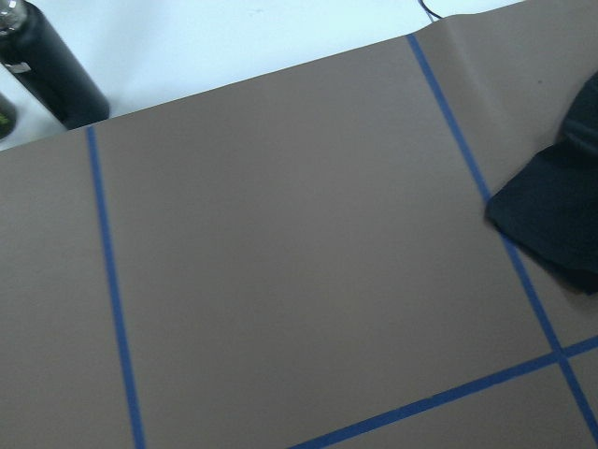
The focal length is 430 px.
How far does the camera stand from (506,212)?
0.465 meters

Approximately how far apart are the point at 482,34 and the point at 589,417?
44.1cm

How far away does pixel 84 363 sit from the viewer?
434 millimetres

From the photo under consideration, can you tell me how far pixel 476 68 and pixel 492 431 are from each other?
401mm

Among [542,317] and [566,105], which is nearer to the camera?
[542,317]

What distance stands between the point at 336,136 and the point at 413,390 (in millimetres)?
284

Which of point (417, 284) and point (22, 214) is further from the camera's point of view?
point (22, 214)

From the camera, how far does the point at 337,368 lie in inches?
16.77

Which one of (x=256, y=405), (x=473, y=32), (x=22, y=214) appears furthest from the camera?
(x=473, y=32)

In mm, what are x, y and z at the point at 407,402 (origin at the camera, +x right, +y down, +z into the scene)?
(103, 167, 414)

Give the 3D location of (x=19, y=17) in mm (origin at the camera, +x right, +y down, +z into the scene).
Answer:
(-319, -239, 491)

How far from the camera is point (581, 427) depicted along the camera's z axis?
0.401 m

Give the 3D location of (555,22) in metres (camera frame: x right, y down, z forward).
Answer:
(0.320, -0.255, 0.541)

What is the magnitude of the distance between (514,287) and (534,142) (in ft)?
0.564

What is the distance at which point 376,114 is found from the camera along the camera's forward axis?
20.07 inches

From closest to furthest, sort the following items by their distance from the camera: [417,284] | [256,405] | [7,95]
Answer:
[256,405]
[417,284]
[7,95]

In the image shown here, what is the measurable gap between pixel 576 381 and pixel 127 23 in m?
0.763

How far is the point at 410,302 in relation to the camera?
0.443 metres

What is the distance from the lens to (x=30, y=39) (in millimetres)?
499

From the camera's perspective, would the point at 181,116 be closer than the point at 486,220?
No

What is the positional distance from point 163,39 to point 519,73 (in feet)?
1.679

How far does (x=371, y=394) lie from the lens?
41.8cm

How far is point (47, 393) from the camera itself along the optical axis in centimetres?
42.7
